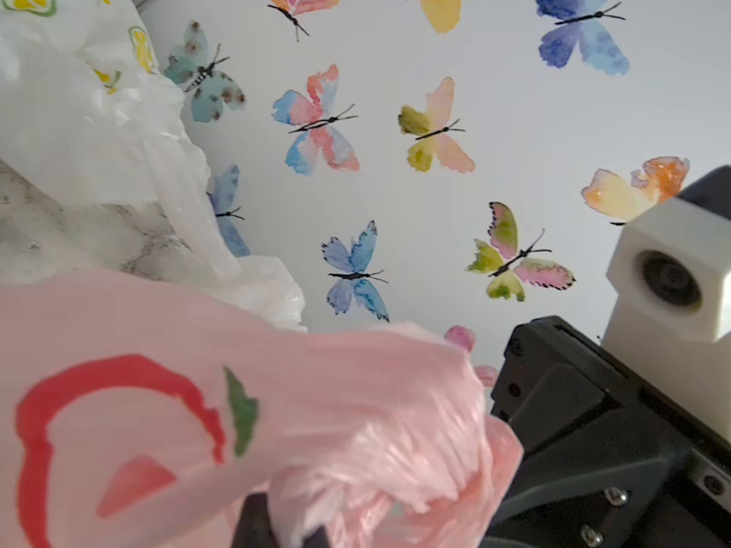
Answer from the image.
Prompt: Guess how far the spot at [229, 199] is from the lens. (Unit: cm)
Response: 77.2 centimeters

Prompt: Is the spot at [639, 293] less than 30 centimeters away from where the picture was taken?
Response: Yes

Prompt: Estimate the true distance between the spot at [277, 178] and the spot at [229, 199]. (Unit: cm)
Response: 8.5 centimeters

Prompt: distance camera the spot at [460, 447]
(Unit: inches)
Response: 4.6 inches

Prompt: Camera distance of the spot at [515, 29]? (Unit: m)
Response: 0.683 meters

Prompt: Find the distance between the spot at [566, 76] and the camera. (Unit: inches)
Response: 27.1 inches

